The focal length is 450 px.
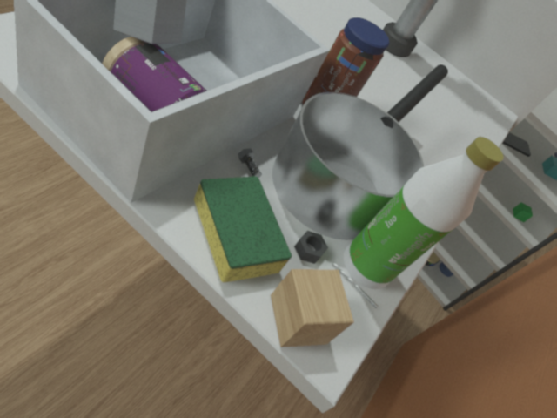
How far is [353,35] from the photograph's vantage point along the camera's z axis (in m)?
0.594

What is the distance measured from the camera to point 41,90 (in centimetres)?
49.4

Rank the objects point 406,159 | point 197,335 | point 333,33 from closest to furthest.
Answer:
1. point 406,159
2. point 333,33
3. point 197,335

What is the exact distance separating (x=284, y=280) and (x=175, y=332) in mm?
936

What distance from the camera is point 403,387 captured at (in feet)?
4.104

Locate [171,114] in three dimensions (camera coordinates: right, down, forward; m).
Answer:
(-0.098, -0.087, 0.417)

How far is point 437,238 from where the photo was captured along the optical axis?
1.517ft

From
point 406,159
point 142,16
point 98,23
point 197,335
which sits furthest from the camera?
point 197,335

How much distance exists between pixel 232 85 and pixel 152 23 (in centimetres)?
11.6

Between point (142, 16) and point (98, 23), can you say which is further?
point (98, 23)

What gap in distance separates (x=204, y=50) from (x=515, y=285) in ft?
3.067

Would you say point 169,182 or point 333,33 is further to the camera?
point 333,33

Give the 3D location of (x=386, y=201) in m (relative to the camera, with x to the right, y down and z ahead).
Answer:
(0.122, -0.008, 0.513)

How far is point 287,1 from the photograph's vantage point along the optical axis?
2.953 feet

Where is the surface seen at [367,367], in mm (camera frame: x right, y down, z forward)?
(288, 510, 1469)

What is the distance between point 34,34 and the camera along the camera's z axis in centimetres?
45.1

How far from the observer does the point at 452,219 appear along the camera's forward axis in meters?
0.436

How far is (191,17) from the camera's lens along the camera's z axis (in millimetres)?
654

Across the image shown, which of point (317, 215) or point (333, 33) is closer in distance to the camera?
point (317, 215)

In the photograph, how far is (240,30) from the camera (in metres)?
0.662

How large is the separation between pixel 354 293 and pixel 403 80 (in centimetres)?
52.4

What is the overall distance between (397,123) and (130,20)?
1.146 feet

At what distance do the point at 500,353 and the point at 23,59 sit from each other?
96.2 centimetres
